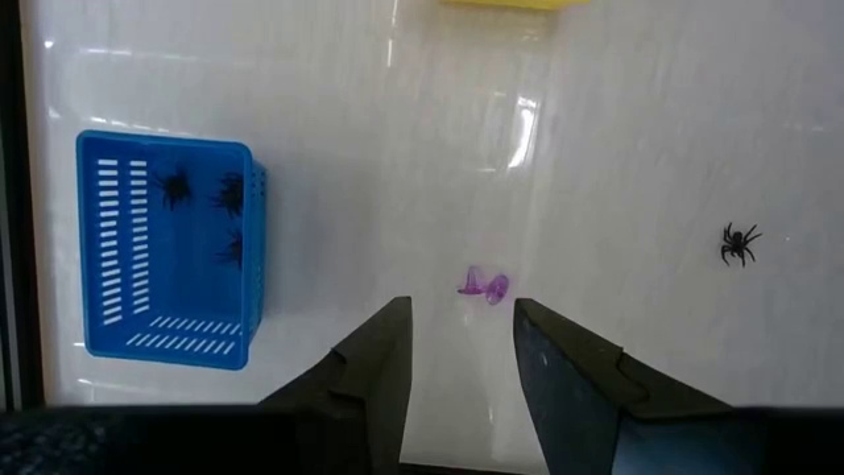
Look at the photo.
How far would the fingers have to move in a straight line to touch the blue basket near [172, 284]?

That's about 31.0 cm.

How far is the black spider near [736, 239] beyond where the jaws currently end, along the gripper axis?

Approx. 20.5 cm.

From where this photo was taken, how far away is the small purple trinket near [496, 289]?

Somewhere near 33.2 cm.

